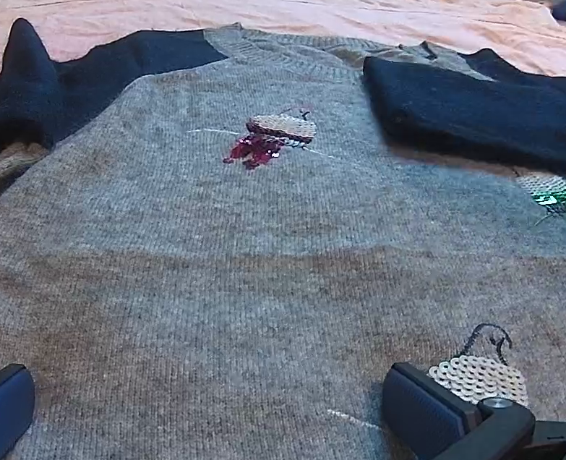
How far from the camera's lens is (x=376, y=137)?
11.07 inches

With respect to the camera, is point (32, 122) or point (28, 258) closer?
point (28, 258)

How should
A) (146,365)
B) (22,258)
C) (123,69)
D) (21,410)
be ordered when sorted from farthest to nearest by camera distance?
(123,69) → (22,258) → (146,365) → (21,410)

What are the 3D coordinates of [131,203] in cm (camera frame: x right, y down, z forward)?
(-5.9, -1.0, 20.6)

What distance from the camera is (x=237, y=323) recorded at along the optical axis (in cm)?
16.3

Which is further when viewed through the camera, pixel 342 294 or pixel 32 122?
pixel 32 122

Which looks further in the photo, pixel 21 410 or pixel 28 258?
pixel 28 258

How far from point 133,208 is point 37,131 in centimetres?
6.6

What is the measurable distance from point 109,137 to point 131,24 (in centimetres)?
23.5

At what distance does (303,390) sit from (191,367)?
32 mm

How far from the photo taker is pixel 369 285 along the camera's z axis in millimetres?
184

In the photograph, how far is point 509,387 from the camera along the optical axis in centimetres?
15.1

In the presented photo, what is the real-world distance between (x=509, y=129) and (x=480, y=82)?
64 mm

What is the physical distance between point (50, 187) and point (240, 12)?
31.5 centimetres

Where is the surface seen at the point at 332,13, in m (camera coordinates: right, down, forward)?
(0.052, -0.205, 0.487)

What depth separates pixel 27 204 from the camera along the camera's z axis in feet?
0.633

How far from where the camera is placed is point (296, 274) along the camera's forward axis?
0.184 meters

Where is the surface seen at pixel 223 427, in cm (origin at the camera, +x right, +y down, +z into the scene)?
(-1.4, 5.1, 13.3)

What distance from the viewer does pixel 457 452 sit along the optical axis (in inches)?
3.12

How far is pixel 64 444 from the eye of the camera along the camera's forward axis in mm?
121

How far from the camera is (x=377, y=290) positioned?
7.14 inches

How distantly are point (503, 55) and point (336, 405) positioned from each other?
1.372ft

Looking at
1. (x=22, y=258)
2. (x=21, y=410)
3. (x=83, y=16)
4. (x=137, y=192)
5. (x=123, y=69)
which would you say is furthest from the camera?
(x=83, y=16)
